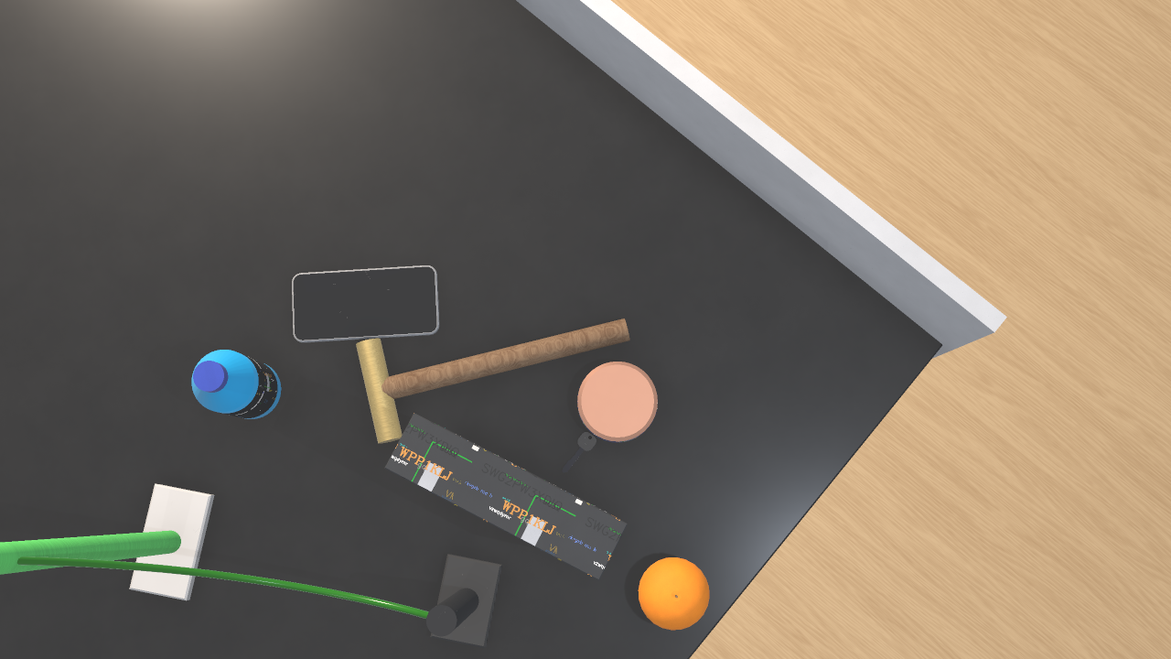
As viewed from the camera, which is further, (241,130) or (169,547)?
(241,130)

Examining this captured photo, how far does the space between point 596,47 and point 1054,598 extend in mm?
1333

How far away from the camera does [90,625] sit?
1278mm

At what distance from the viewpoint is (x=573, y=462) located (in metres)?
1.297

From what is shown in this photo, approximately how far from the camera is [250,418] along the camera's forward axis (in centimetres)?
130.0

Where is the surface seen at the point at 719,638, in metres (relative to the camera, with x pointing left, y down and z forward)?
(-0.228, 0.526, 2.055)

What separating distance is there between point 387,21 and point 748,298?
51.5 cm

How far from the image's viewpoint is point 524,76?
136.1 cm

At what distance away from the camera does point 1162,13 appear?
2208 millimetres

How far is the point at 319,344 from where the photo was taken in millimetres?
1319

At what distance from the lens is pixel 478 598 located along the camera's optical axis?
4.137 ft

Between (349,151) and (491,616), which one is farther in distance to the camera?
(349,151)

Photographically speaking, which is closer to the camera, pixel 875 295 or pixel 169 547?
pixel 169 547

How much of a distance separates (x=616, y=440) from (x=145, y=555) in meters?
0.484

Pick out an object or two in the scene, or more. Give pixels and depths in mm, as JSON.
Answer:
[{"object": "box", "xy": [507, 496], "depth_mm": 994}, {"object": "bottle", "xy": [235, 384], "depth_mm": 1189}]

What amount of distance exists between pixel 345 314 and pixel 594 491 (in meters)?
0.332

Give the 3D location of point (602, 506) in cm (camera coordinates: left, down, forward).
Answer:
(-1.8, 19.0, 129.3)

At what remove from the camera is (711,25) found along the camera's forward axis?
2209 millimetres
